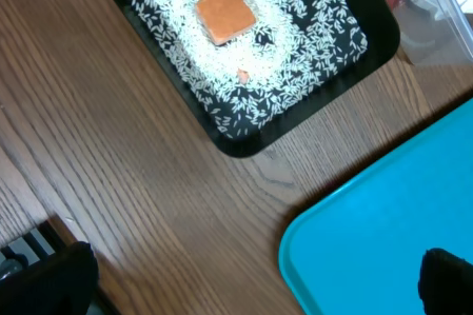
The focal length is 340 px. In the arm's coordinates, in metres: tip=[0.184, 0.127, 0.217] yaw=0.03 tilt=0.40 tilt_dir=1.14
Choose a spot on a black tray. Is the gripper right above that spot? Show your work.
Black tray: pixel (240, 145)
Where the gripper would land: (212, 153)
Offset right in the image ~ 0.025 m
Offset up in the image ~ 0.007 m
Image right, in the arm's axes = (cos(yaw), sin(yaw)) = (cos(0.03), sin(0.03)) = (1.000, 0.030)
Image up, in the arm's axes = (-sin(yaw), cos(yaw)) = (-0.030, 1.000)
Move = offset right * image right + offset up * image up = 0.025 * (1.000, 0.030) + 0.007 * (-0.030, 1.000) = (0.025, 0.008) m
New position = tip + move = (0.184, 0.127) + (0.025, 0.008) = (0.209, 0.135) m
Length of the move = sqrt(0.025**2 + 0.008**2) = 0.026 m
Lined up (within 0.02 m)? 0.026 >= 0.02, so no
